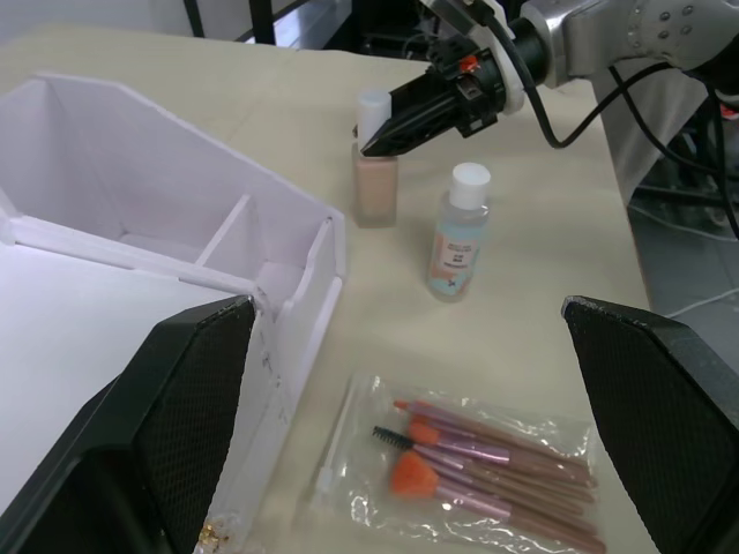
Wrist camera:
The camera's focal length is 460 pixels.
Operator: Tell me the distance from the viewpoint to the white-capped bottle seen at (463, 212). Use centimetres. Number only.
Robot: 27.9
Operator: Compute the norm of the vector from the white-capped bottle seen at (463, 212) to the organizer seen at (113, 185). Use centimetres. Number only.
Robot: 23.1
Operator: What gripper opening do I need for the white-capped bottle seen at (463, 212)? Use centimetres. Number only.
Robot: 3.0
Operator: Checking: how far is the beige bottle seen at (375, 173) from my camera right now? Use centimetres. Number only.
Robot: 35.0
